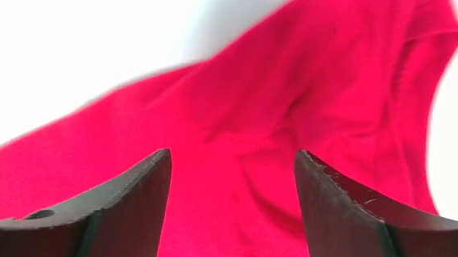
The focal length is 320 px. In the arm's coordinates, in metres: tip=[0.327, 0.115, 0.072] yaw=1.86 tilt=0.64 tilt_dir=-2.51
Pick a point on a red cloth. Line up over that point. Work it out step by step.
Red cloth: at (333, 78)
Where the gripper would land: (250, 129)
Gap right in the image ≈ 0.045 m
Gap up in the image ≈ 0.032 m
Image right, in the arm's axes = (cos(yaw), sin(yaw)) = (cos(1.86), sin(1.86)) = (-0.285, 0.958)
Image up, in the arm's axes = (-sin(yaw), cos(yaw)) = (-0.958, -0.285)
Move = gap right · image right + gap up · image up = 0.045 · (-0.285, 0.958) + 0.032 · (-0.958, -0.285) = (-0.043, 0.034) m
Goal = tip + move = (0.327, 0.115) + (-0.043, 0.034) = (0.284, 0.149) m
Length of the move = √((-0.043)² + 0.034²) = 0.055 m
Lined up before the move (within 0.02 m)? 0.055 ≥ 0.02, so no
